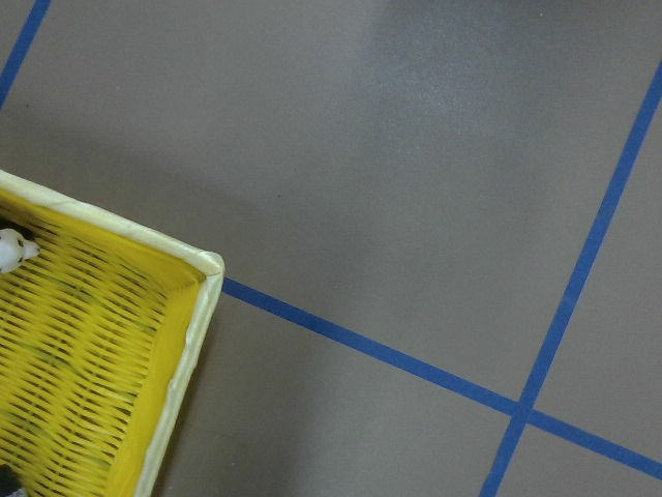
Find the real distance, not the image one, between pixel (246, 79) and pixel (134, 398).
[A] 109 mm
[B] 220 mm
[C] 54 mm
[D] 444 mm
B
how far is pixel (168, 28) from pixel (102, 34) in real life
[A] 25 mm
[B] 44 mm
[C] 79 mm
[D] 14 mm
B
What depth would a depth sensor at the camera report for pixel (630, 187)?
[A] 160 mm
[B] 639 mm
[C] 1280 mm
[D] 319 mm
D
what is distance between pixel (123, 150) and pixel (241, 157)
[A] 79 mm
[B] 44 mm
A
